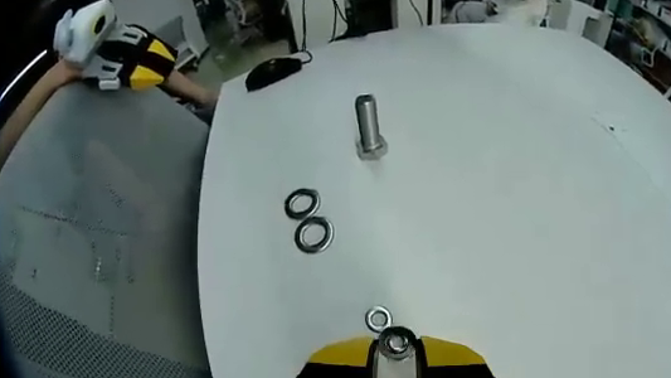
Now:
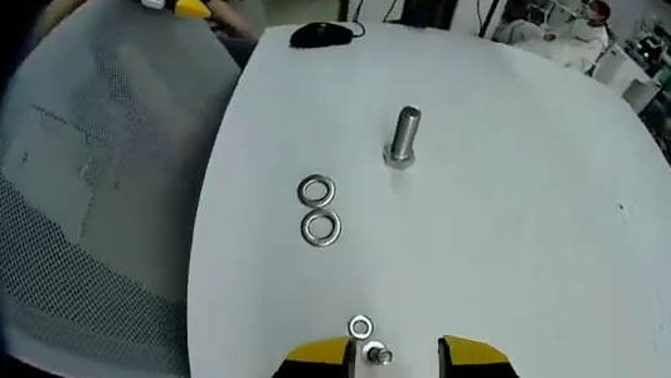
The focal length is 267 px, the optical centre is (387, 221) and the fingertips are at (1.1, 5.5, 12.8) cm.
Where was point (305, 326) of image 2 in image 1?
[323, 330]
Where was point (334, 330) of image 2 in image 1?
[352, 328]
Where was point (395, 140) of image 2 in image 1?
[362, 133]
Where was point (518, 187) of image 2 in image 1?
[497, 141]
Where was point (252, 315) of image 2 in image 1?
[268, 335]
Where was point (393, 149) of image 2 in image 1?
[363, 142]
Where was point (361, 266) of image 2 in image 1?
[363, 258]
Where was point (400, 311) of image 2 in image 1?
[415, 293]
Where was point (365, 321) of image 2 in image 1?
[383, 311]
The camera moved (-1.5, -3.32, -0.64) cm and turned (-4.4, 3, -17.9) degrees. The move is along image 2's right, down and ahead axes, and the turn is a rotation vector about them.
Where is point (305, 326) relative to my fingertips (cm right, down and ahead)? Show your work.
Same point in image 1: (323, 330)
Lens distortion: too large to triangulate
Estimated depth ≈ 19.0 cm
Right of the camera ≈ -6.5 cm
Down from the camera ≈ 8.2 cm
From the fingertips = (right, down, depth) - fingertips = (-6.5, 8.2, 19.0) - (1.1, 5.5, 12.8) = (-7.6, 2.7, 6.2) cm
Between the fingers? no
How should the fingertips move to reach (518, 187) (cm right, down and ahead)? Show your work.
Same point in image 1: (497, 141)
Lens distortion: small
Corrected for the turn = (497, 141) rotated by (4.4, -3, 17.9) degrees = (505, 156)
Parallax in y = 156 - 187 = -31 px
Pixels from centre = 156 - 221 = -65 px
Depth = (focal length * move down - pixels from centre * move ahead) / parallax = (267 * (-3.32) - (-65) * (-0.64)) / (-31) = (-886.44 - 41.6) / (-31) = -928.04 / (-31) = 29.9 cm
Right of the camera ≈ 16.0 cm
Down from the camera ≈ -4.3 cm
From the fingertips = (right, down, depth) - fingertips = (16.0, -4.3, 29.9) - (1.1, 5.5, 12.8) = (14.9, -9.8, 17.1) cm
Between the fingers? no
